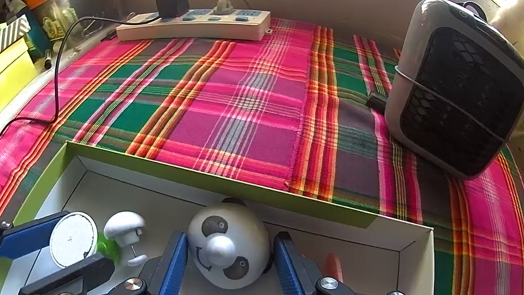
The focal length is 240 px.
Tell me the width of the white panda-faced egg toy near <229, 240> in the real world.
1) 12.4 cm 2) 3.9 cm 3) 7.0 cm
2) 3.9 cm

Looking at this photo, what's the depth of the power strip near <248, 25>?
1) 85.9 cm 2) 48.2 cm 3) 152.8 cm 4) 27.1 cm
4) 27.1 cm

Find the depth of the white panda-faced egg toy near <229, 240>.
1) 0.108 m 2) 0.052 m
1) 0.108 m

